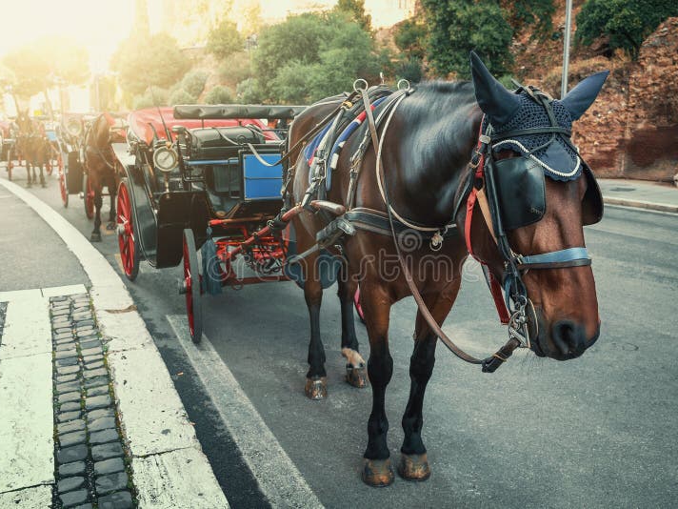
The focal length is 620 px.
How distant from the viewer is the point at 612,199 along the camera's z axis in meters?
15.0

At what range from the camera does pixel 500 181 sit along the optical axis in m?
2.30

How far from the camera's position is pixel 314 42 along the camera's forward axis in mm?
42475

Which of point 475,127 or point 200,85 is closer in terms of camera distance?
point 475,127

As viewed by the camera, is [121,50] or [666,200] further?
[121,50]

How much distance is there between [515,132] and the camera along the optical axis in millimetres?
2297

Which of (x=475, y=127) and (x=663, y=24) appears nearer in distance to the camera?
(x=475, y=127)

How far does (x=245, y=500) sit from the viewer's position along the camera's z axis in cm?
317

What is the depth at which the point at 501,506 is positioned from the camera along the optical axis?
3114mm

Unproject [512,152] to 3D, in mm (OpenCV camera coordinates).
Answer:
(650, -379, 2317)

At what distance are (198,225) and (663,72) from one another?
57.0 feet

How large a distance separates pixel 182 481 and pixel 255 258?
2.93 metres

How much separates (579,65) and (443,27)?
21.9 feet

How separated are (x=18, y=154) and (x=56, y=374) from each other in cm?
1491

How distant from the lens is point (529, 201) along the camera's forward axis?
2.22 meters

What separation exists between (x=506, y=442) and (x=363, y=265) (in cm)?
143

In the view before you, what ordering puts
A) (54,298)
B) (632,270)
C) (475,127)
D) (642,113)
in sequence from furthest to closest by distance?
(642,113)
(632,270)
(54,298)
(475,127)

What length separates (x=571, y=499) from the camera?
316 centimetres

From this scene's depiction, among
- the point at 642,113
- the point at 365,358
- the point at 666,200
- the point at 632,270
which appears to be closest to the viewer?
the point at 365,358

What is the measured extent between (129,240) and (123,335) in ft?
7.07

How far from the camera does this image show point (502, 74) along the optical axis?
82.9 feet

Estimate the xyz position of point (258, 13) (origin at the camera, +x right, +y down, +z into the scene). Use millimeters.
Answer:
(-8805, -26341, 68424)

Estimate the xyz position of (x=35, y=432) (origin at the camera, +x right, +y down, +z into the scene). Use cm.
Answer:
(-181, 106, 376)
